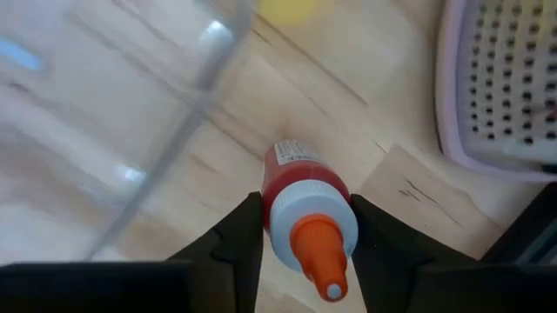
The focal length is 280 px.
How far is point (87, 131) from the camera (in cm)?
18.5
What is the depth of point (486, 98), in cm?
14.8
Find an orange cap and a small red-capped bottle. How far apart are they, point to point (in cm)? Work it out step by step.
Orange cap: at (316, 235), depth ≈ 7.5 cm
Small red-capped bottle: at (308, 214), depth ≈ 8.2 cm
Difference in the image plane ≈ 0.4 cm
Depth difference = 8.2 - 7.5 = 0.7 cm
Distance = sqrt(difference in the image plane^2 + depth difference^2) = sqrt(0.4^2 + 0.7^2) = 0.8 cm
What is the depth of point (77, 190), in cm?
19.1
